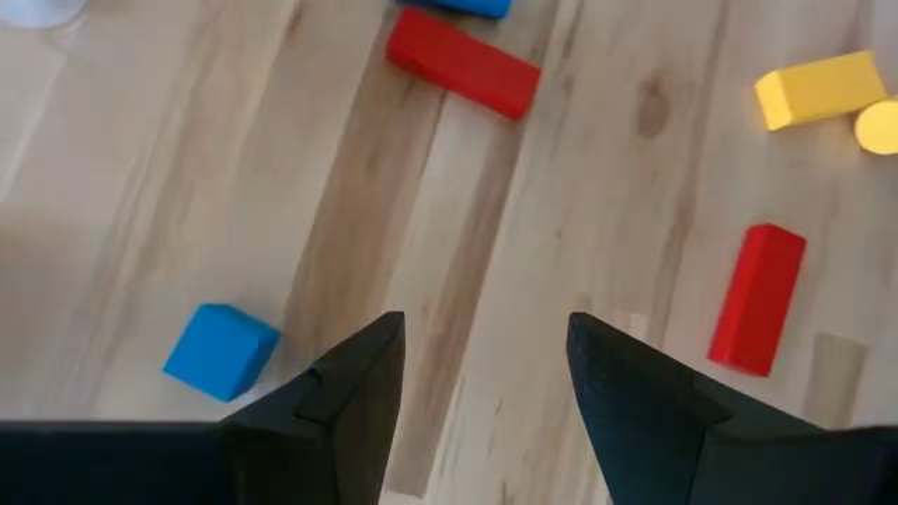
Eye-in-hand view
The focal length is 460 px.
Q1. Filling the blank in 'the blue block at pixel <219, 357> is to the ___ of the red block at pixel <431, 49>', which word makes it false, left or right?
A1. right

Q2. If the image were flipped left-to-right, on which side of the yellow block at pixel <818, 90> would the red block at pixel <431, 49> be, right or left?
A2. right

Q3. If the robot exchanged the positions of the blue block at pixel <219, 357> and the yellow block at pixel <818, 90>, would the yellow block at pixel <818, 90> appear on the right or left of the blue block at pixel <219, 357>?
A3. left

